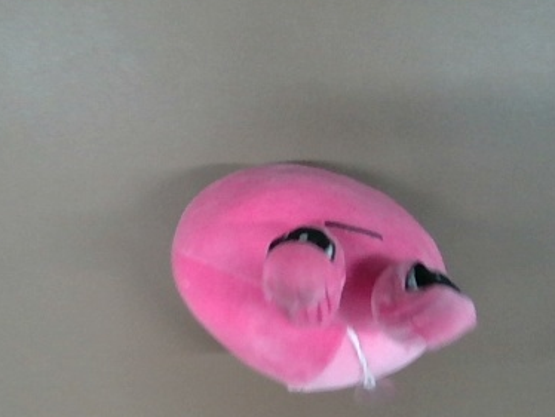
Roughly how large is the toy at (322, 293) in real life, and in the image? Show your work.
Physical size ~ 15.8 cm
Endpoints: (244, 170), (377, 379)
Size in pixels = sqrt((377 - 244)**2 + (379 - 170)**2) = 248 px
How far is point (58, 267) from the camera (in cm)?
46.9
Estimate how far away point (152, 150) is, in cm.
44.2
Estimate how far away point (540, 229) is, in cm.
46.8
